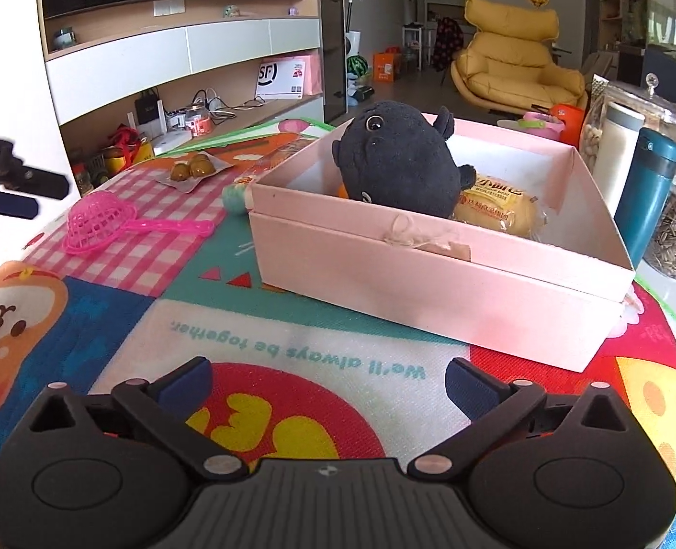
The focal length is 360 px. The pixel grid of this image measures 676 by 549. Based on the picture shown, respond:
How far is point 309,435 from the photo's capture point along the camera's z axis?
144 mm

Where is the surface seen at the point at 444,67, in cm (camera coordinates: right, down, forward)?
(120.9, -233.4, 342.0)

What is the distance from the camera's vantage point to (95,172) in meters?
0.974

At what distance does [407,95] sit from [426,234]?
340.3 cm

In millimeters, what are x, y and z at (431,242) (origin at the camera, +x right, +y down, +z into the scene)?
(42, -14, 156)

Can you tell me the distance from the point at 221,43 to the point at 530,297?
1.518m

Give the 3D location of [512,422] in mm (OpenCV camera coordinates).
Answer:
(39, 33, 68)

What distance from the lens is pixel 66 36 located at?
652 millimetres

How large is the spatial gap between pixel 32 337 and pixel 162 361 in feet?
0.394

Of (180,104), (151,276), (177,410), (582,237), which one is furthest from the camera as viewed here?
(180,104)

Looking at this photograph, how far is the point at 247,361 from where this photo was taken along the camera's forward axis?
17.7 cm

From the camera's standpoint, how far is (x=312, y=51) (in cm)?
186.8

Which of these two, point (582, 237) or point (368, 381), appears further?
point (582, 237)

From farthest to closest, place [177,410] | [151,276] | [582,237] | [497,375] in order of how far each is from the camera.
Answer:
[151,276]
[582,237]
[497,375]
[177,410]

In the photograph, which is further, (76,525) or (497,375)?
(497,375)

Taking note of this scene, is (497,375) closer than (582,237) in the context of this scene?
Yes

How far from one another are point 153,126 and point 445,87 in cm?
318.7

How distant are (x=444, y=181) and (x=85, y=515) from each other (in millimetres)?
208

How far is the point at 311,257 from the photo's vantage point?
0.190m

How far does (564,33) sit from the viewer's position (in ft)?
11.060

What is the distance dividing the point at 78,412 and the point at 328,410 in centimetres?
11.2

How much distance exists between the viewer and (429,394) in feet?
0.518

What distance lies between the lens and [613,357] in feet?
0.528
